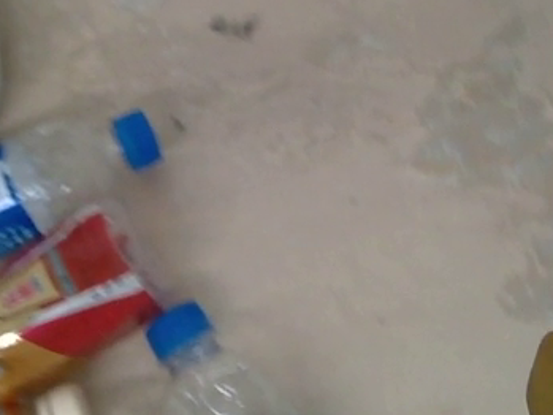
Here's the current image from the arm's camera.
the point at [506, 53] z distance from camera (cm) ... 36
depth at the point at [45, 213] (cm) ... 30
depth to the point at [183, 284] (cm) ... 33
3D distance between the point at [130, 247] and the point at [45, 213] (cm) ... 5
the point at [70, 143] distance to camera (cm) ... 31
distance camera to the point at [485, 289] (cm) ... 32
